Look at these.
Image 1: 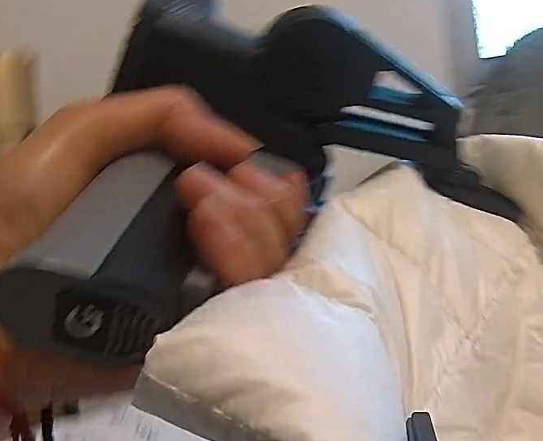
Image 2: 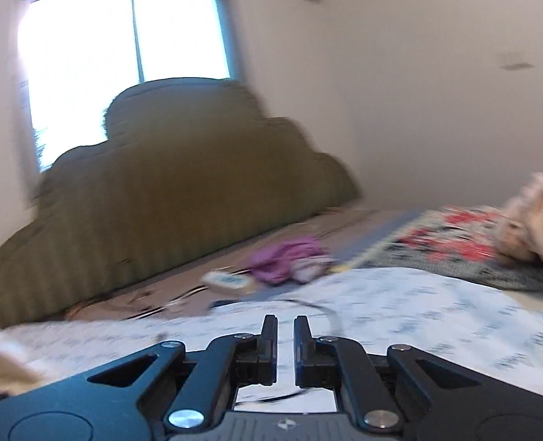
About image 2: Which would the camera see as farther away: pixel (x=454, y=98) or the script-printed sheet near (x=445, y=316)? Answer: In terms of distance to the camera, between pixel (x=454, y=98) and the script-printed sheet near (x=445, y=316) the larger belongs to pixel (x=454, y=98).
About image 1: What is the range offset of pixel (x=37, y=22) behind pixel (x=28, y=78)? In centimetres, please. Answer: The distance from the camera to pixel (x=37, y=22) minus the distance to pixel (x=28, y=78) comes out to 18.8 cm.
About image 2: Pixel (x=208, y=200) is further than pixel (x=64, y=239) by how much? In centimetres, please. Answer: The depth of pixel (x=208, y=200) exceeds that of pixel (x=64, y=239) by 38.4 cm.
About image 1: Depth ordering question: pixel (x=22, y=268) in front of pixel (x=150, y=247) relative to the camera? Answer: yes
